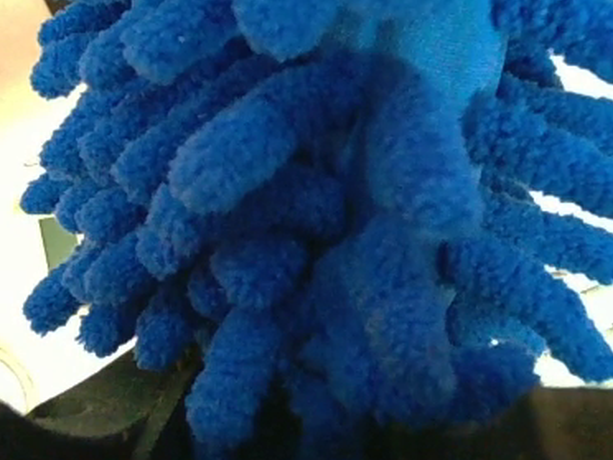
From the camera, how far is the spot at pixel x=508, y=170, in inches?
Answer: Somewhere near 3 in.
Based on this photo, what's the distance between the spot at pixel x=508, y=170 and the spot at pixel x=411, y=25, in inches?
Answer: Estimated: 1 in.
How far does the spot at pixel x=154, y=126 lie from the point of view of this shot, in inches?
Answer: Roughly 3 in.
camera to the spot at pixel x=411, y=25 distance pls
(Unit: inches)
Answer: About 3 in from the camera.
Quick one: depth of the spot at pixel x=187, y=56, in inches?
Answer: I'd say 3 in.
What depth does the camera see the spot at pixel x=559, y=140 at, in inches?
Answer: 3 in.
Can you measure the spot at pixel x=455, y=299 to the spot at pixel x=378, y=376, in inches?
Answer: My estimate is 1 in.
